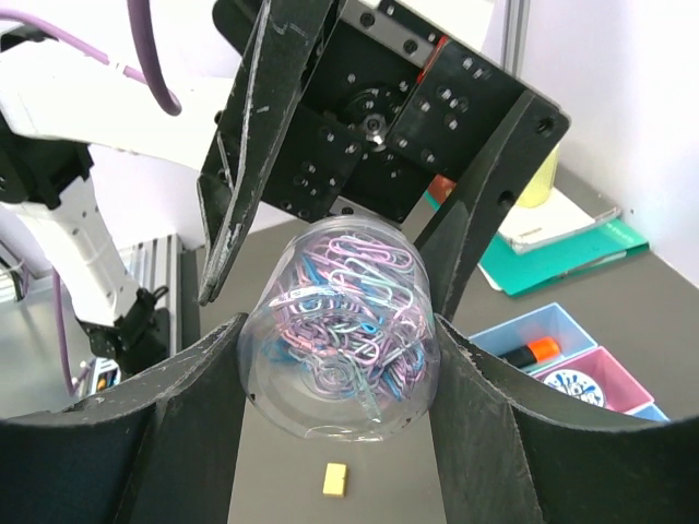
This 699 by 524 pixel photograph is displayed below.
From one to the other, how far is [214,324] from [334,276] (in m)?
0.618

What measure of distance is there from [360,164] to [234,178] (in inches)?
2.63

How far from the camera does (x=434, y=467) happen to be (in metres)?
0.480

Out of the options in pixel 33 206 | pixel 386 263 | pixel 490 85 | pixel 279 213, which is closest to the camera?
pixel 386 263

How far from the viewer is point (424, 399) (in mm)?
116

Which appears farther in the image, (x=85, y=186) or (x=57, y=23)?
(x=57, y=23)

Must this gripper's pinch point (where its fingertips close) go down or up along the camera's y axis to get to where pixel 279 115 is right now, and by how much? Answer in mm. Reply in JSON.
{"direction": "up", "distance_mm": 71}

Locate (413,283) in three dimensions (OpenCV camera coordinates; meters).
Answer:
(0.019, 0.005, 0.129)

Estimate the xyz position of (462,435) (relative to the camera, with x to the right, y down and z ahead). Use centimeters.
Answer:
(2.6, 3.9, 9.9)

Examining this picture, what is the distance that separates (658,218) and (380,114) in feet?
2.027

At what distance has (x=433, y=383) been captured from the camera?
11.6 cm

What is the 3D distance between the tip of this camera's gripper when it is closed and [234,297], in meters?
0.608

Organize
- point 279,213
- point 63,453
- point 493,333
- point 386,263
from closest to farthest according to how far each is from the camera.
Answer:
point 63,453 → point 386,263 → point 493,333 → point 279,213

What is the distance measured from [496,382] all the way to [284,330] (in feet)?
0.173

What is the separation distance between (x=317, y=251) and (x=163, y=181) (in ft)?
2.508

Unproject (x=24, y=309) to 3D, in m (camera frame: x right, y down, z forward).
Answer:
(-0.601, 0.082, 0.783)

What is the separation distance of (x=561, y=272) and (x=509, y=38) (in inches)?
17.92

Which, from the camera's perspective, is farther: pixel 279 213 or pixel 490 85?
pixel 279 213

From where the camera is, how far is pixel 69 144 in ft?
1.258

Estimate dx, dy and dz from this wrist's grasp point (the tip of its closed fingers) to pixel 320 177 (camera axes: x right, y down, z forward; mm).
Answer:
(-9, -60, 46)

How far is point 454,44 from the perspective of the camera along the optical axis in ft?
0.536

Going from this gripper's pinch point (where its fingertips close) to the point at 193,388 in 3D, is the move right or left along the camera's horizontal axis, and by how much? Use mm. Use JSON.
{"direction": "left", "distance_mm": 28}

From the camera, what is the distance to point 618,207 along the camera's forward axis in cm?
68.6

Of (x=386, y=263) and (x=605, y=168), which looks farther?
(x=605, y=168)

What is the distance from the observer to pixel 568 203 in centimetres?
72.1

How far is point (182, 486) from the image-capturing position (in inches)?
3.21

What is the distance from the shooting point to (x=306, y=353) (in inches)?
4.40
